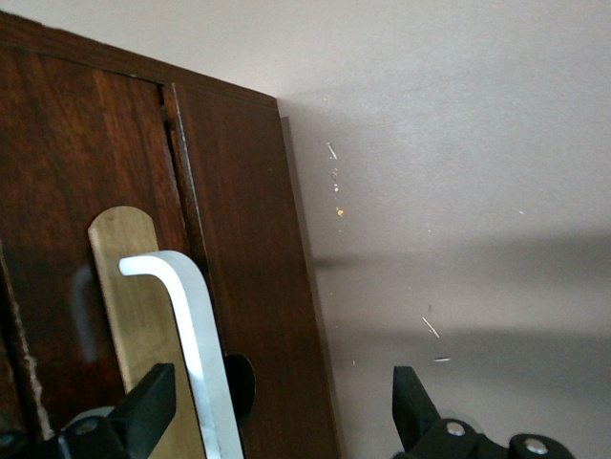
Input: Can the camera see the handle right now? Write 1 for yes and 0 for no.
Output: 1
